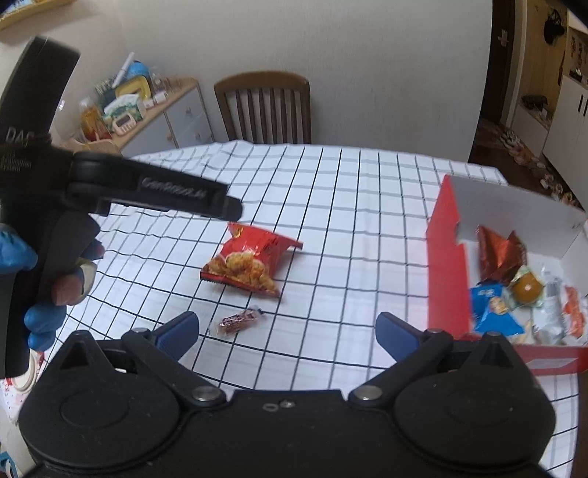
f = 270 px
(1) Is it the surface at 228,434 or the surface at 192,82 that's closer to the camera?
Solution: the surface at 228,434
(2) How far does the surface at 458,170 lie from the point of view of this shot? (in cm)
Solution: around 45.5 cm
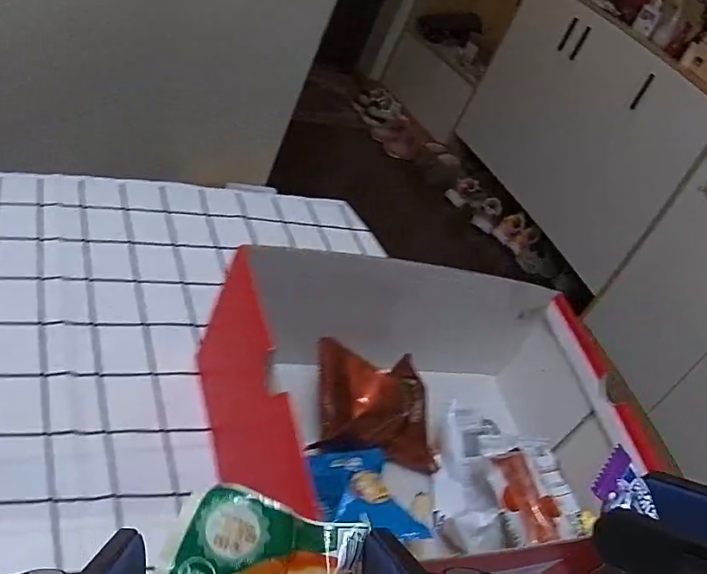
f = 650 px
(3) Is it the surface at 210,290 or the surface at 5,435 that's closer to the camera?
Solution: the surface at 5,435
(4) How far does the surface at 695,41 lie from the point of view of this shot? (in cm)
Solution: around 200.9 cm
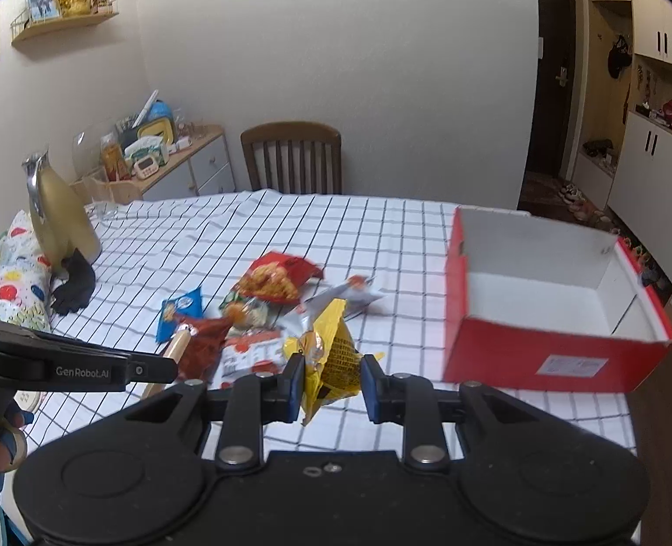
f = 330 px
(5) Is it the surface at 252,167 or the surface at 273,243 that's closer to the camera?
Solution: the surface at 273,243
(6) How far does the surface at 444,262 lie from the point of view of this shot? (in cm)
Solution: around 49.9 cm
